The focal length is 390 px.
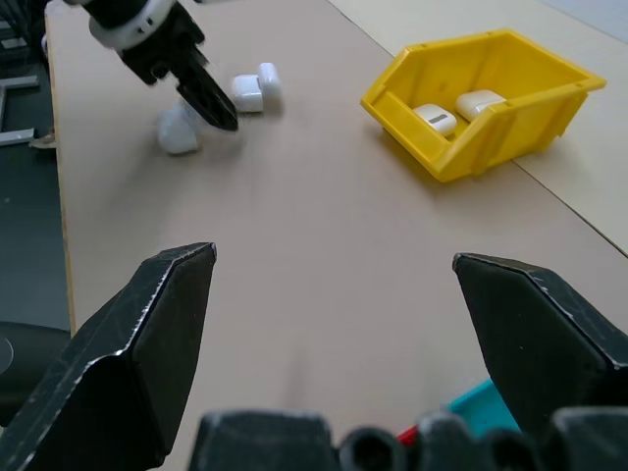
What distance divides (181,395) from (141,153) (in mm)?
316

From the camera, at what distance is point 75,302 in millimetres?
244

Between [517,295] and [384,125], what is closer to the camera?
[517,295]

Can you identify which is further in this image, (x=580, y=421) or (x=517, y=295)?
(x=517, y=295)

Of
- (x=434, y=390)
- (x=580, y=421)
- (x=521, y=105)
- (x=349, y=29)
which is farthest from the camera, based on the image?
(x=349, y=29)

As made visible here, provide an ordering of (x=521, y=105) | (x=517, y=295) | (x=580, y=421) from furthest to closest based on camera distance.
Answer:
1. (x=521, y=105)
2. (x=517, y=295)
3. (x=580, y=421)

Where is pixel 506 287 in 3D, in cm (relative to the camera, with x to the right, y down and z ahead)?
(4.0, 1.1, 7.9)

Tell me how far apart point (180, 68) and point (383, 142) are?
187 millimetres

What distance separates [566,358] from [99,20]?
33.8cm

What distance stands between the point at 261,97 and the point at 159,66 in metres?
0.102

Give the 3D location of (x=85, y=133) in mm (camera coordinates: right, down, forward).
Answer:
(-210, -96, 360)

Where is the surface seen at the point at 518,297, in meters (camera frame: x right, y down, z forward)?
(0.041, 0.012, 0.075)

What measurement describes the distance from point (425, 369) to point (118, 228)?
233 mm

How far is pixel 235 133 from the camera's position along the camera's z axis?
0.366m

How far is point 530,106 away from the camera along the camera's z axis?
28.6 cm

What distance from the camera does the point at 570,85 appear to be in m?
0.305

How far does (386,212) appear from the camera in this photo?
0.303 meters

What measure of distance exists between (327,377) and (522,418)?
0.154m

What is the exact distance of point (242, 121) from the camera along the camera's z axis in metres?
0.379

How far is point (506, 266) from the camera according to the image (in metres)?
0.080

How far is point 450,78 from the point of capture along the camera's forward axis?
0.374 m

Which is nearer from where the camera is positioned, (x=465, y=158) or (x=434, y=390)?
(x=434, y=390)

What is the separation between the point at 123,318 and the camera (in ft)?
0.201
